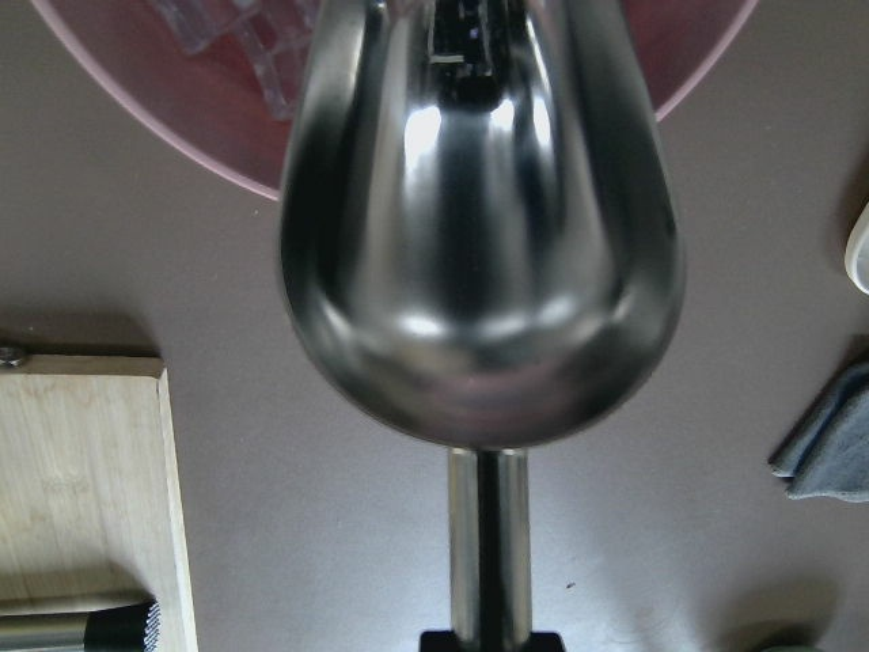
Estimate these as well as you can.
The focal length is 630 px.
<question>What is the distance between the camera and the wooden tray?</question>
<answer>0.335 metres.</answer>
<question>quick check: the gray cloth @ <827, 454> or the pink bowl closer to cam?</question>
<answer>The pink bowl.</answer>
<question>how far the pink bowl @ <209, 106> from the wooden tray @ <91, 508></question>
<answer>0.251 metres.</answer>
